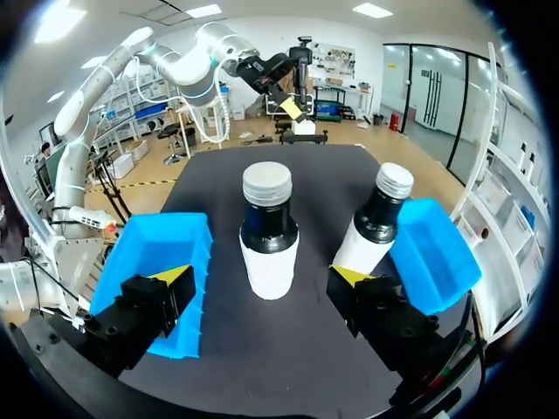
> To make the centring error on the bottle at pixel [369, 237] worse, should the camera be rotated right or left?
Left.
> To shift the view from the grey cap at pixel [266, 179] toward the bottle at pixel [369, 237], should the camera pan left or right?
Right.
